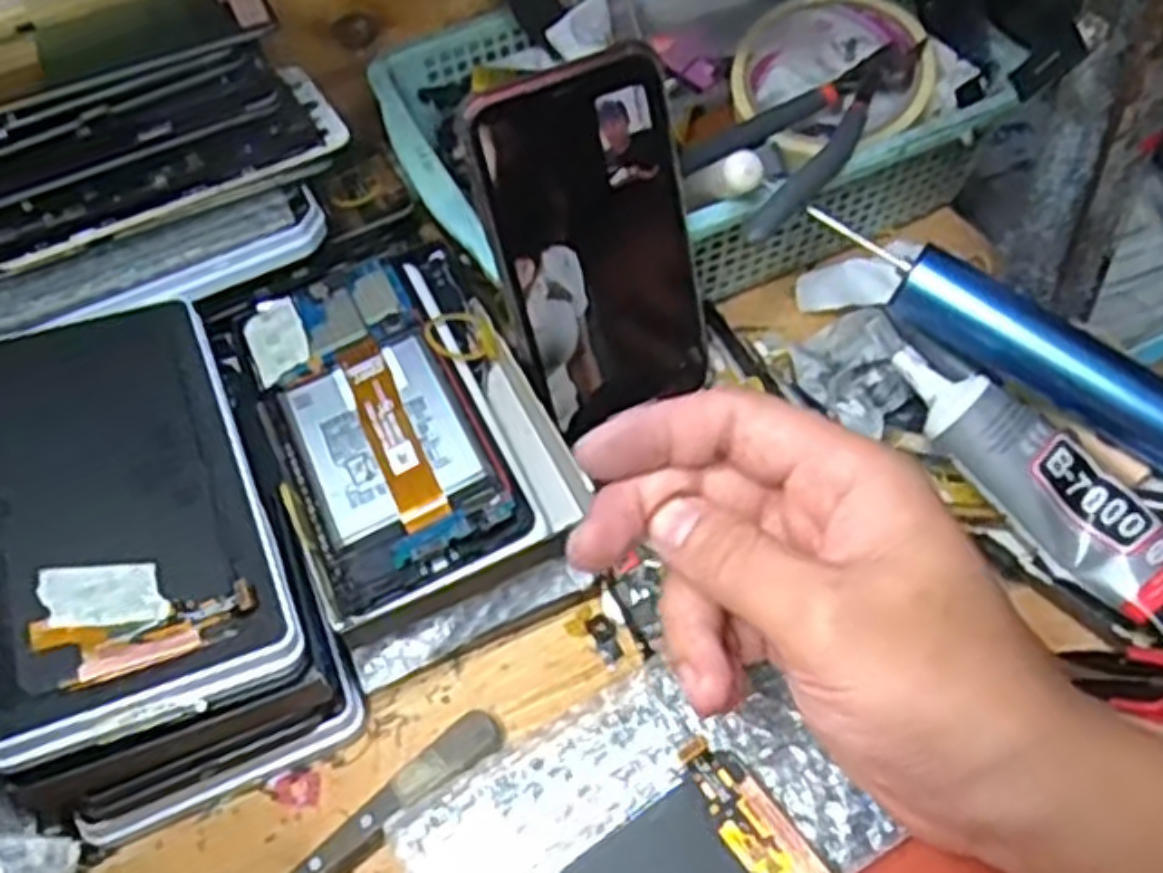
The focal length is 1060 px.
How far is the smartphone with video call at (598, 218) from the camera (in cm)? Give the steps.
Edge pixels: (546, 69), (650, 399)
Actual size across the line of sight ≈ 13.3 cm
Size in the image = sqrt((650 - 546)^2 + (399 - 69)^2) = 346 px
Depth = focal length * actual size / size in the image = 1060 * 13.3 / 346 = 40.7 cm
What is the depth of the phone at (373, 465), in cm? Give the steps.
Edge pixels: (334, 270), (443, 587)
Actual size across the line of sight ≈ 13.1 cm
Size in the image = sqrt((443 - 334)^2 + (587 - 270)^2) = 335 px
Depth = focal length * actual size / size in the image = 1060 * 13.1 / 335 = 41.5 cm
